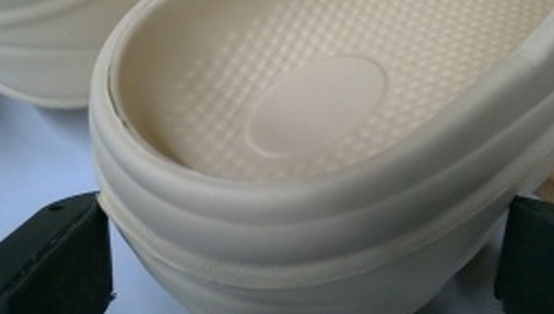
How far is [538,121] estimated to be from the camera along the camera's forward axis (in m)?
0.084

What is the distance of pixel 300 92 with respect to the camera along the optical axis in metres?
0.127

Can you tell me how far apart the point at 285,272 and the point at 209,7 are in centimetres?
8.6

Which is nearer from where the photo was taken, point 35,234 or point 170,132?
point 35,234

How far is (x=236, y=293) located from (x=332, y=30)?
93 mm

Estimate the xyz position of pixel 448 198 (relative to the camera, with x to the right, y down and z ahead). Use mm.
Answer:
(28, 7, 77)

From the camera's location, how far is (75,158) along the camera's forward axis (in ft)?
0.541

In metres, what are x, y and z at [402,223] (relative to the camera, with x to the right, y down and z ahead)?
(0.020, 0.011, 0.074)

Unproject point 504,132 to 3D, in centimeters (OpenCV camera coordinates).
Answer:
(3.8, -0.4, 7.9)

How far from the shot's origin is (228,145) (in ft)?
0.362

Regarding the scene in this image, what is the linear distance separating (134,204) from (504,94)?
0.062 metres

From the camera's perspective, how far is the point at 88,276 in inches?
3.13

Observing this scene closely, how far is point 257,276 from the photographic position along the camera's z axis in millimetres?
72

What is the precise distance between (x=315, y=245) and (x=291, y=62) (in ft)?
0.253

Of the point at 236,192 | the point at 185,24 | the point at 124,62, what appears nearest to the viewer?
the point at 236,192

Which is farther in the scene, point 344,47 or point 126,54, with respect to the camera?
point 344,47

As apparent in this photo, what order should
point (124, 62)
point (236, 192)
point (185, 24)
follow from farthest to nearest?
point (185, 24) > point (124, 62) > point (236, 192)

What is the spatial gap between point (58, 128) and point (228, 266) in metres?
0.131

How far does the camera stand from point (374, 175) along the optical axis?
68 mm

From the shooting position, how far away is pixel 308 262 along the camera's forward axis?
0.071 metres

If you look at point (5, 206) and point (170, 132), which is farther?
point (5, 206)

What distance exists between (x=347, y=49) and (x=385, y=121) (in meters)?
0.034

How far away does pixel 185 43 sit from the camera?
123 mm
